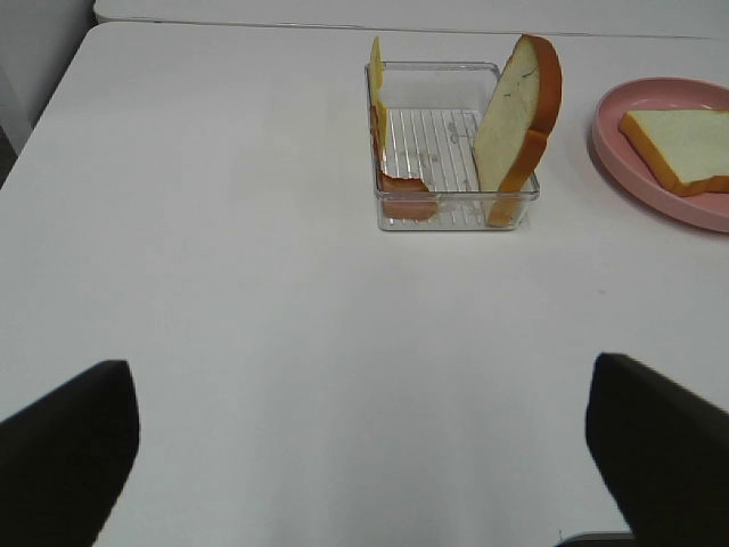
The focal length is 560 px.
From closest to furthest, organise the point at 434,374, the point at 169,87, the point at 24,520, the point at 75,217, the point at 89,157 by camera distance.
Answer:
the point at 24,520 → the point at 434,374 → the point at 75,217 → the point at 89,157 → the point at 169,87

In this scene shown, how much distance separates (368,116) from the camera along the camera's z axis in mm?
581

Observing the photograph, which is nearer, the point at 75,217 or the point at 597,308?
the point at 597,308

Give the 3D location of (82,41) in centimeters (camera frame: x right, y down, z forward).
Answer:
(-33.4, -24.7, 67.7)

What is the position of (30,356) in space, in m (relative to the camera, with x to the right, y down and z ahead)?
(-0.224, 0.073, 0.383)

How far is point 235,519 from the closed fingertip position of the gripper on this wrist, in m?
0.25

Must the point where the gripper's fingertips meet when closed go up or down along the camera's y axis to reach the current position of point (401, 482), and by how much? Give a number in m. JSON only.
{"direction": "down", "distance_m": 0.110}

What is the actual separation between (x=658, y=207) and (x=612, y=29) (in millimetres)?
334

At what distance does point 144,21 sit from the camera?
2.213ft

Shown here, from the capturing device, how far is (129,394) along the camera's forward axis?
0.12 m

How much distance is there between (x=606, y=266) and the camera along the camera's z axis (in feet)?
1.53

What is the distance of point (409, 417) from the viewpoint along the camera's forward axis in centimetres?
36.8

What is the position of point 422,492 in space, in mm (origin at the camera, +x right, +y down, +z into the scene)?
(36, 146, 338)

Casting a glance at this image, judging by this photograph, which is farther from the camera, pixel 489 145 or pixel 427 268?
pixel 489 145

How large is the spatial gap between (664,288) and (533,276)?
103mm

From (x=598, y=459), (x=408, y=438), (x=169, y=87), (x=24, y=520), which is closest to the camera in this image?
(x=24, y=520)

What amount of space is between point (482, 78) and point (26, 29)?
18.00 inches

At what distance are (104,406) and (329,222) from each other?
14.94 inches

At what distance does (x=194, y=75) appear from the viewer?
0.61m

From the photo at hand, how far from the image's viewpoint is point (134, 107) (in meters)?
0.57

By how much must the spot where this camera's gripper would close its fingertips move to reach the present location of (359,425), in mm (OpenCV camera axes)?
(-2, 82, 242)

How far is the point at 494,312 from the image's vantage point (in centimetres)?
42.8

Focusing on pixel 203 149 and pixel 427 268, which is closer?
pixel 427 268

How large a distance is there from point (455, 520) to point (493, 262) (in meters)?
0.20

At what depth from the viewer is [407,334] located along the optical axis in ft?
1.35

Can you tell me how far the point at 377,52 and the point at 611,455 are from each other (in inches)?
18.39

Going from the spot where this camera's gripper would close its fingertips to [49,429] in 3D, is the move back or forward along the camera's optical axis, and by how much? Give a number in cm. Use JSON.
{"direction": "back", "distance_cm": 3.2}
